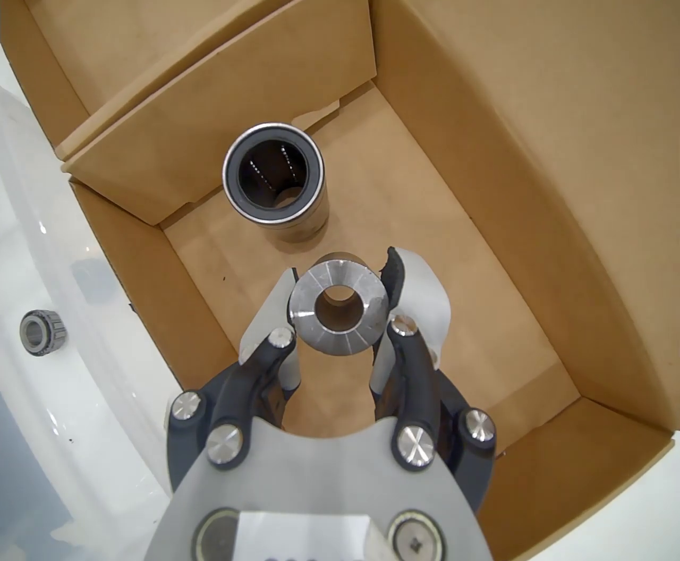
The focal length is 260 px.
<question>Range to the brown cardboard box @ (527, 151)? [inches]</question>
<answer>4</answer>
